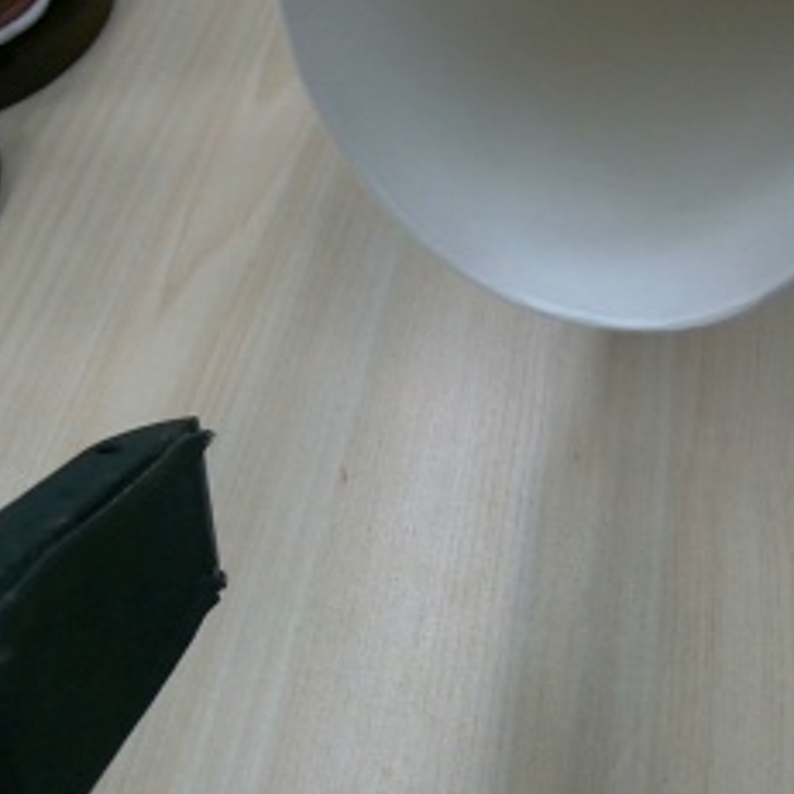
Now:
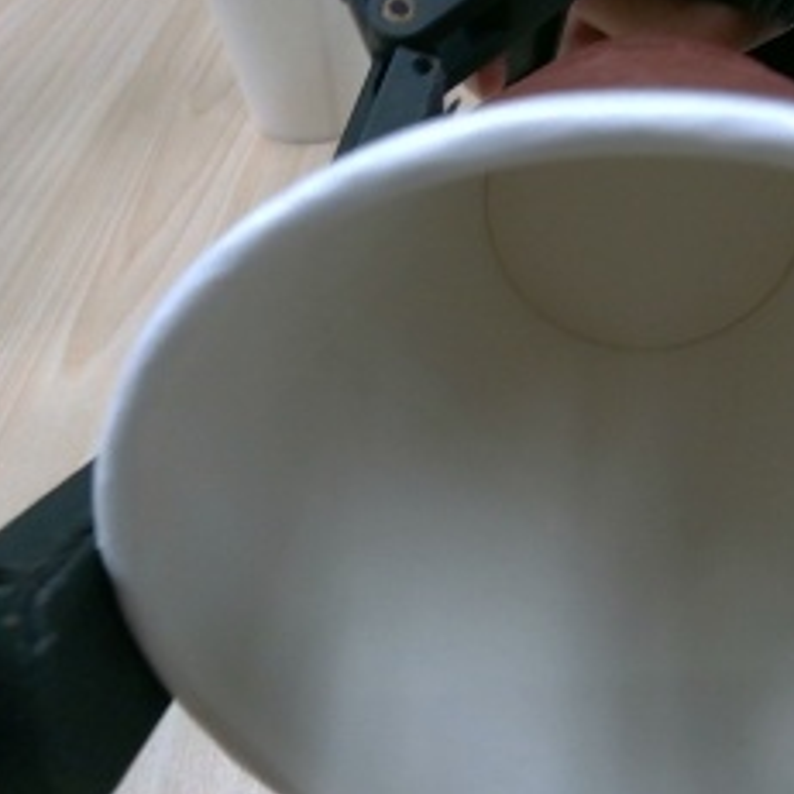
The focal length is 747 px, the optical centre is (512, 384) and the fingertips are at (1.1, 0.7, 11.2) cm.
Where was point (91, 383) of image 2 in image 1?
[281, 110]
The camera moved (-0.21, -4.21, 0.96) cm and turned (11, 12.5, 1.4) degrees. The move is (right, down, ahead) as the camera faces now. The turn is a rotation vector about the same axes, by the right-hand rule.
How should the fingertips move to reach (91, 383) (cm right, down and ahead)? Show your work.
Same point in image 1: (281, 110)
Lens distortion: small
Corrected for the turn = (281, 110) rotated by (-11, -12.5, -1.4) degrees = (98, 254)
Shift in y = 254 − 383 = -129 px
Pixels from centre = 254 − 384 = -130 px
Depth = (focal length × move down − pixels from centre × move ahead) / shift = (747 × (-4.21) − (-130) × 0.96) / (-129) = (-3144.87 − (-124.8)) / (-129) = -3020.07 / (-129) = 23.4 cm
Right of the camera = (x − centre x) × depth / focal length = (91 − 512) × 23.4 / 747 = -13.2 cm
Down from the camera = (y − centre y) × depth / focal length = (383 − 384) × 23.4 / 747 = 0.0 cm
Offset = (right, down, depth) − fingertips = (-13.2, 0.0, 23.4) − (1.1, 0.7, 11.2) = (-14.3, -0.7, 12.2) cm
Would closing now pinch that exact spot? no
